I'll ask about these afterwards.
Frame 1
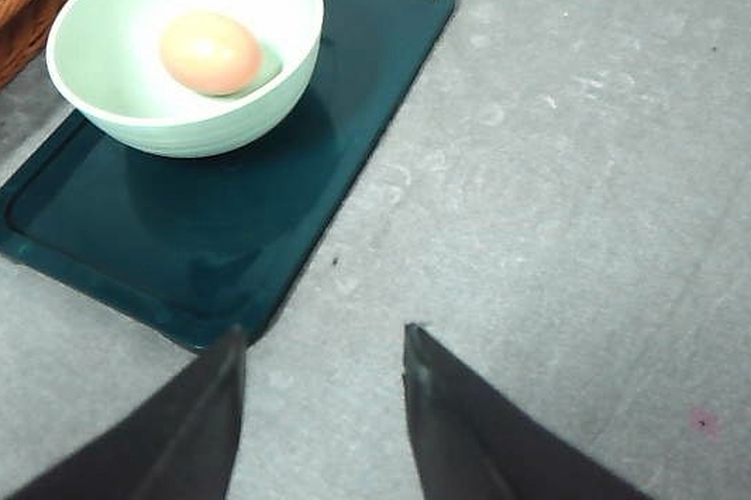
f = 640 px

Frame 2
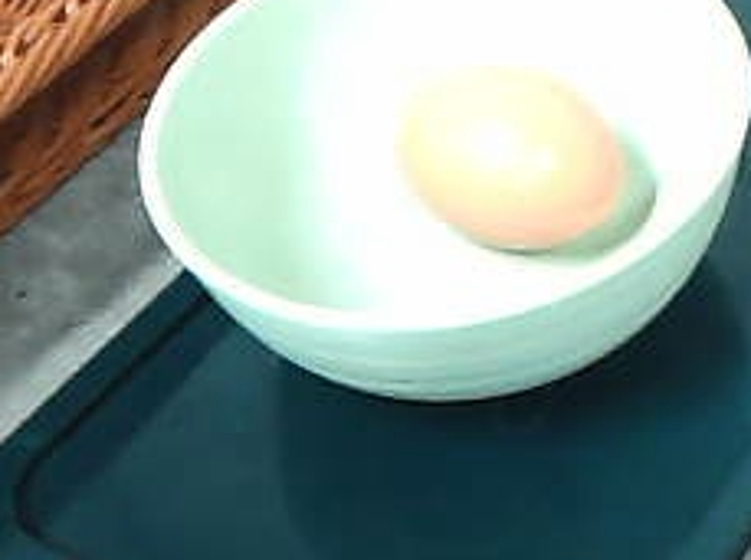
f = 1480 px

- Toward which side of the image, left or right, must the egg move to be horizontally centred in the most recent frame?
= left
